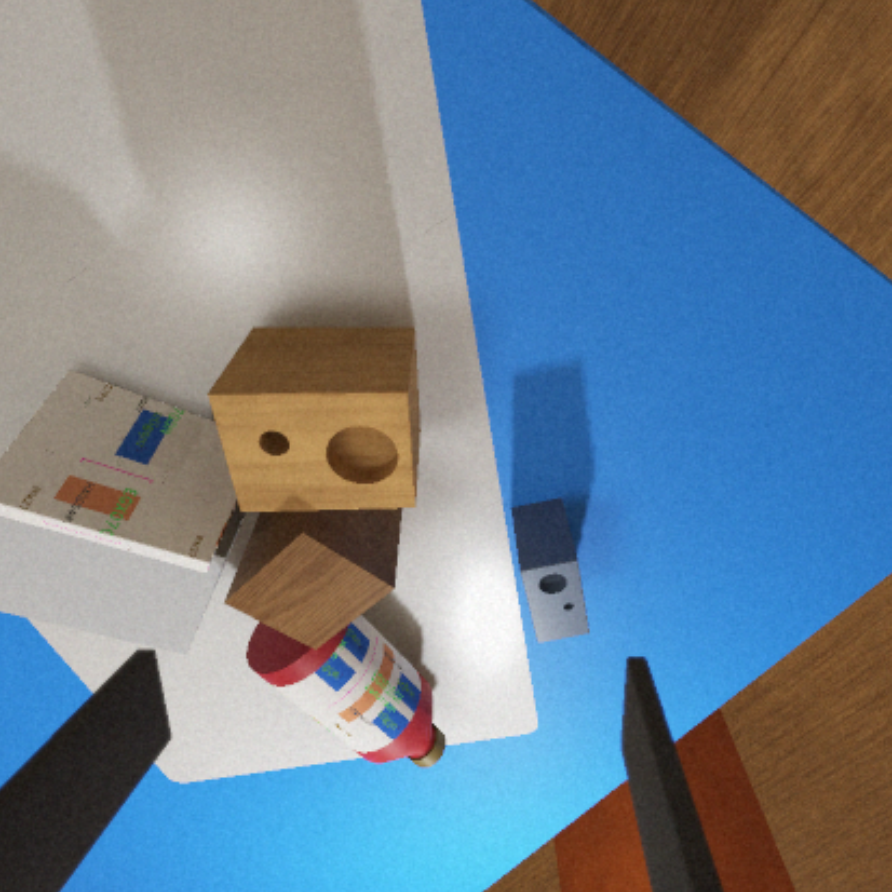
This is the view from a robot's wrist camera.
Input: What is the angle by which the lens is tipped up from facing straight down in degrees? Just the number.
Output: 34
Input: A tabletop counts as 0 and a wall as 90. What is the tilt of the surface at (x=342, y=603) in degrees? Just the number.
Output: 0
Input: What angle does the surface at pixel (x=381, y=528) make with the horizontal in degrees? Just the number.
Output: 90
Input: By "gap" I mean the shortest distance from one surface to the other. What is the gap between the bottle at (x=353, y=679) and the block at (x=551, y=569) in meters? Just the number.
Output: 0.102
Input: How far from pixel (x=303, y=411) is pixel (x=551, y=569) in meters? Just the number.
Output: 0.164
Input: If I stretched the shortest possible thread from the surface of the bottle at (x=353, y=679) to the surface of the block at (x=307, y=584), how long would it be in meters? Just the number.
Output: 0.015
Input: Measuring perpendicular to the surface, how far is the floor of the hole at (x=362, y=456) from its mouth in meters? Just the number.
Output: 0.013
